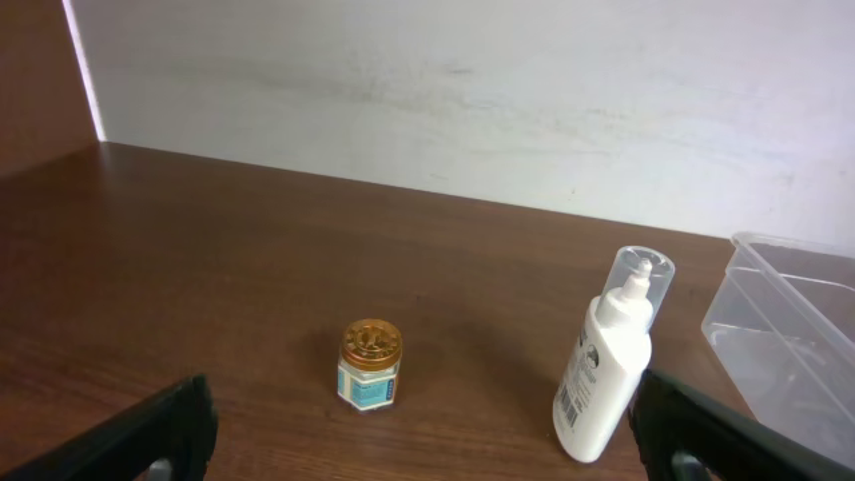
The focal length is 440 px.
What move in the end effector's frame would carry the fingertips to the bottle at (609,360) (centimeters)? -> 9.8 centimeters to the right, 8.7 centimeters down, 10.9 centimeters forward
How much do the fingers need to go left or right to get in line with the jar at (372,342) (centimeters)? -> 3.6 centimeters to the left
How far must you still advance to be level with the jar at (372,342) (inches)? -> 5.9 inches
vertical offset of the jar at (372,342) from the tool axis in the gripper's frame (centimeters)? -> 10.8 centimeters down
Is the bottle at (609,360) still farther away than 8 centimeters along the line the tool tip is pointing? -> Yes
